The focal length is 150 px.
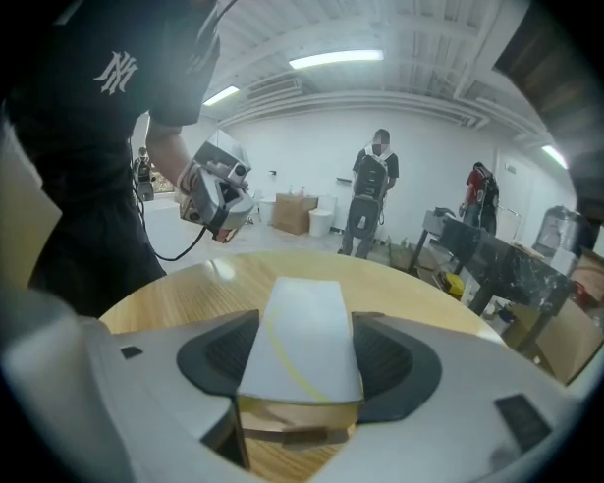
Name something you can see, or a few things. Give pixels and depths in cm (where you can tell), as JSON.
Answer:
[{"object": "dark bench", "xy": [500, 256]}, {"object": "white box", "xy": [303, 354]}, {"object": "round wooden table", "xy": [411, 286], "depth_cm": 25.4}, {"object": "person", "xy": [377, 191]}]

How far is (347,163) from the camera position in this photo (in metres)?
2.53

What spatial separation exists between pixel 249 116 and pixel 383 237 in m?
4.29

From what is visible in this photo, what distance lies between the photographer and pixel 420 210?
2121mm

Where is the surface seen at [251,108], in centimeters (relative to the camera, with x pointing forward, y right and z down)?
(281.1, -125.0, -329.5)

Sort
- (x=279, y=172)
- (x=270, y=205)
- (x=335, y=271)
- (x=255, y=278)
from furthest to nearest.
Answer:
1. (x=279, y=172)
2. (x=270, y=205)
3. (x=335, y=271)
4. (x=255, y=278)

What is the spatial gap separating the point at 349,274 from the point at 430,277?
1217 millimetres

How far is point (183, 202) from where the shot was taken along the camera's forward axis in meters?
0.20

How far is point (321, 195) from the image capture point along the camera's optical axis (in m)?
2.81

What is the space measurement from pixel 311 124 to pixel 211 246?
302.5 centimetres

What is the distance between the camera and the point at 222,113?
317.6 cm

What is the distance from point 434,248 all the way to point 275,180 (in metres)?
3.65

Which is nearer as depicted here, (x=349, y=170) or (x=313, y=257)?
(x=313, y=257)

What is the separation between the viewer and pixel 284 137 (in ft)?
9.86

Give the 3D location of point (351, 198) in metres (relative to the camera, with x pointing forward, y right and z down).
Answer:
(2.694, 0.941, -0.817)

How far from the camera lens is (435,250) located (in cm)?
202.8

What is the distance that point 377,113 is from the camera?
196.1 centimetres

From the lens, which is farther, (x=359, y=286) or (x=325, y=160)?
(x=325, y=160)
